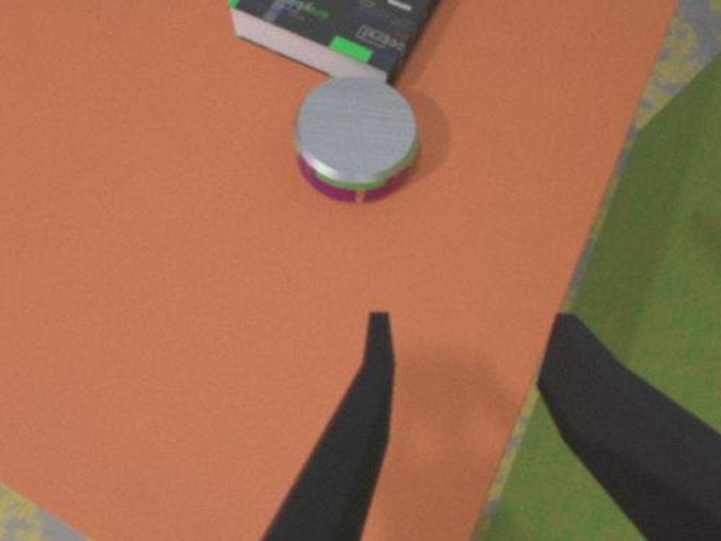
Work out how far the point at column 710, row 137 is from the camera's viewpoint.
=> approx. 829 millimetres
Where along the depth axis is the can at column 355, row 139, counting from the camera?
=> approx. 299 millimetres
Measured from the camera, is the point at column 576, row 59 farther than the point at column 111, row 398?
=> yes
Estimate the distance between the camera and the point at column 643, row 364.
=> approx. 675 millimetres
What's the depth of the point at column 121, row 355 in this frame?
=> approx. 278 millimetres
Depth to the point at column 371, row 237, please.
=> approx. 316 millimetres
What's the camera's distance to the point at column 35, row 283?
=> approx. 289 millimetres
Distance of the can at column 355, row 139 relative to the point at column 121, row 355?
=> approx. 197 millimetres
